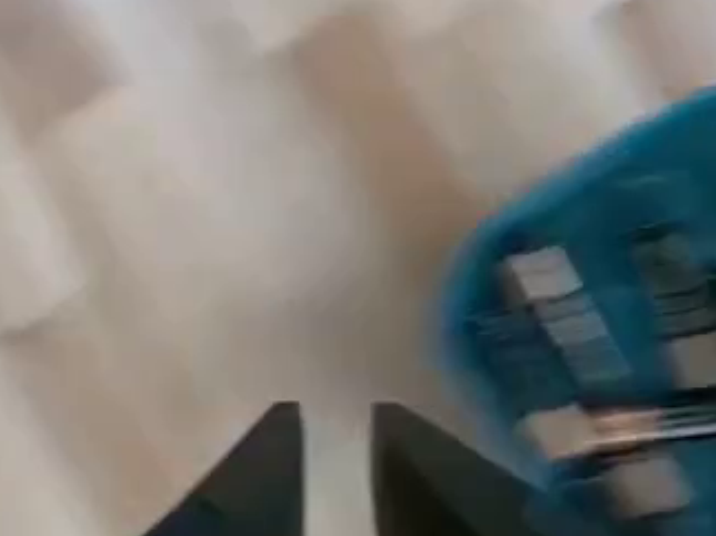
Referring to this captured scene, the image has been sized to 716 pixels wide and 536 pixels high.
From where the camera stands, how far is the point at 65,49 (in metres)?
0.231

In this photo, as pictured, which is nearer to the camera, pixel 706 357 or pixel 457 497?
pixel 457 497

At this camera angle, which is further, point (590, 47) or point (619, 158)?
point (590, 47)

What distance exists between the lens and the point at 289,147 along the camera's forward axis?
0.230m

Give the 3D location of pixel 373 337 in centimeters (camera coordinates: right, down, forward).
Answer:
(0.4, 2.2, 22.9)

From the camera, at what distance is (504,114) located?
0.230 meters

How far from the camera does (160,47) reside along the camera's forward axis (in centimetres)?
23.1

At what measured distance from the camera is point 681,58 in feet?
0.754

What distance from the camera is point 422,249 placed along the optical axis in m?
0.229

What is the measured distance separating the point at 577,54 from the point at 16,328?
0.651ft

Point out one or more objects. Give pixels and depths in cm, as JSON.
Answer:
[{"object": "blue bin", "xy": [708, 375], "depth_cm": 22.3}]

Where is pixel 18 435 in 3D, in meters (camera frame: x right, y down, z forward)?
(-0.115, 0.057, 0.229)

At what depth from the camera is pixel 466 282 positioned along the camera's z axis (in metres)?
0.228

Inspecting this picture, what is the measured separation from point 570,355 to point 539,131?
6.9cm

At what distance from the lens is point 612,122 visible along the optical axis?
23.0 centimetres

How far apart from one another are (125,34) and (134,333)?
97mm

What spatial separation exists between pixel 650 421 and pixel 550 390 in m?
0.030

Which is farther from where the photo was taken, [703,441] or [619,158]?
[703,441]
